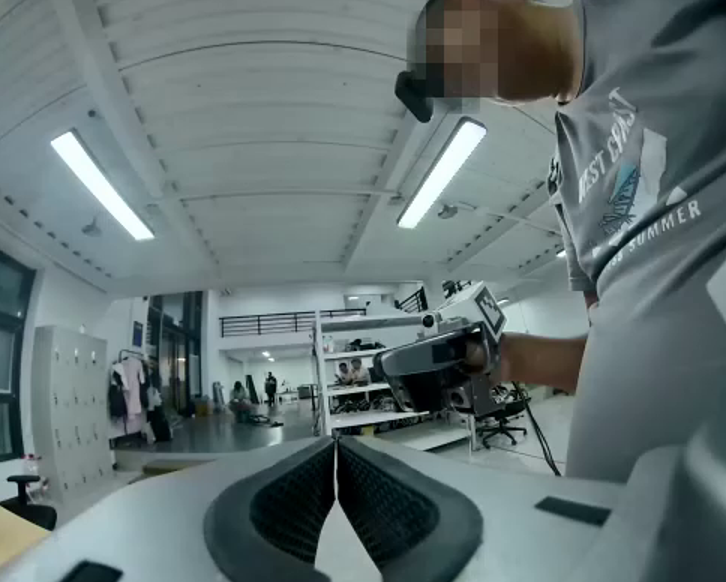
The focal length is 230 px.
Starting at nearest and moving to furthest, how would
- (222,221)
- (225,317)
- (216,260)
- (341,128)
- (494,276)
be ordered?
(341,128) < (222,221) < (216,260) < (494,276) < (225,317)

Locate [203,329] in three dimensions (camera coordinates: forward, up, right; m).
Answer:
(5.621, -1.012, -4.664)

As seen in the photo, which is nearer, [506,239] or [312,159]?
[312,159]

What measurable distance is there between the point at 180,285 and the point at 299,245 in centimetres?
198.7

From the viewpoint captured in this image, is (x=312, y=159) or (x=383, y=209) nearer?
(x=312, y=159)

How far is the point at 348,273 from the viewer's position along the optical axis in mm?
3669

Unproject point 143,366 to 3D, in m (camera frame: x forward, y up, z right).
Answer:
(2.704, -1.184, -3.757)

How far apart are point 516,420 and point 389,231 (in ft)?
13.744

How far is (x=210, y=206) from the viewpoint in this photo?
2.016 m

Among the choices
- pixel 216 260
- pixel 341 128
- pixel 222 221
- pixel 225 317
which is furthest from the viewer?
pixel 225 317

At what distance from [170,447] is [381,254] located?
4.639m

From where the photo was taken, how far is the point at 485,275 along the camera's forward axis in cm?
433.3

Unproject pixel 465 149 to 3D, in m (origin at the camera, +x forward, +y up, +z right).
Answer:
(1.519, 1.046, 0.757)

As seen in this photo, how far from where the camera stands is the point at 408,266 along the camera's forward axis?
3961 mm

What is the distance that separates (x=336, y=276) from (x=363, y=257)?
52.6 centimetres

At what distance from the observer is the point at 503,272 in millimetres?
4481

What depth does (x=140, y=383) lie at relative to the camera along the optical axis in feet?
8.294

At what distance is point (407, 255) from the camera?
3769mm

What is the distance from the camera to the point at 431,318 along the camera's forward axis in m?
0.307

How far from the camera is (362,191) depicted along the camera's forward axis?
6.987 feet

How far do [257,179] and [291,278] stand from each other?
1734 millimetres

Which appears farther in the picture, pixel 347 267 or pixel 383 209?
pixel 347 267

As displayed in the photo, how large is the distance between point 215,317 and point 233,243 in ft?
14.140
